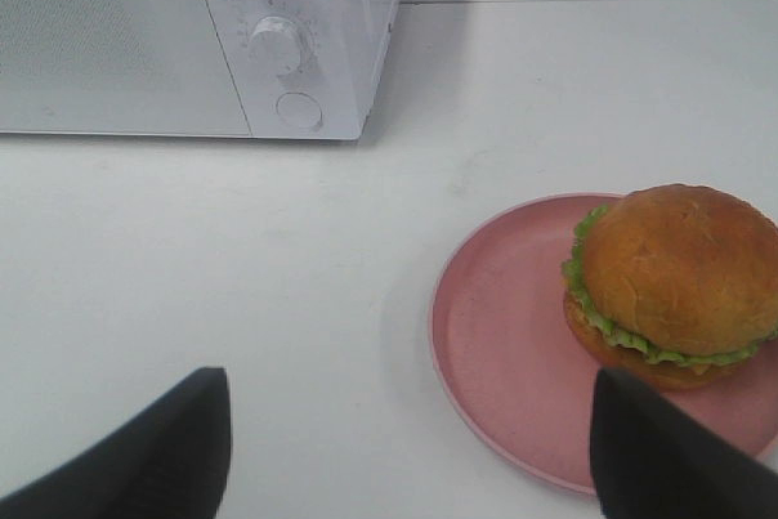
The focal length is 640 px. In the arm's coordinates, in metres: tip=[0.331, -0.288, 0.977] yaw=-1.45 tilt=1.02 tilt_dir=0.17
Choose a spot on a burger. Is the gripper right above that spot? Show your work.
Burger: pixel (679, 286)
Spot straight below the gripper: below the picture
Error right in the picture ≈ 0.122 m
Error up in the picture ≈ 0.126 m
Picture right, in the arm's axes = (cos(yaw), sin(yaw)) = (cos(-1.45), sin(-1.45)) = (0.121, -0.993)
Picture up, in the arm's axes = (-sin(yaw), cos(yaw)) = (0.993, 0.121)
Move = error right × picture right + error up × picture up = 0.122 × (0.121, -0.993) + 0.126 × (0.993, 0.121) = (0.140, -0.106) m
Target = tip + move = (0.331, -0.288) + (0.140, -0.106) = (0.471, -0.394) m
Distance to move = √(0.140² + (-0.106)²) = 0.176 m
Lined up (within 0.02 m)? 0.176 ≥ 0.02, so no
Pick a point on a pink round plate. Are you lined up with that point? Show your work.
Pink round plate: pixel (509, 334)
Spot straight below the gripper: below the picture
Error right in the picture ≈ 0.048 m
Error up in the picture ≈ 0.155 m
Picture right, in the arm's axes = (cos(yaw), sin(yaw)) = (cos(-1.45), sin(-1.45)) = (0.121, -0.993)
Picture up, in the arm's axes = (-sin(yaw), cos(yaw)) = (0.993, 0.121)
Move = error right × picture right + error up × picture up = 0.048 × (0.121, -0.993) + 0.155 × (0.993, 0.121) = (0.160, -0.029) m
Target = tip + move = (0.331, -0.288) + (0.160, -0.029) = (0.491, -0.317) m
Distance to move = √(0.160² + (-0.029)²) = 0.163 m
Lined up (within 0.02 m)? 0.163 ≥ 0.02, so no
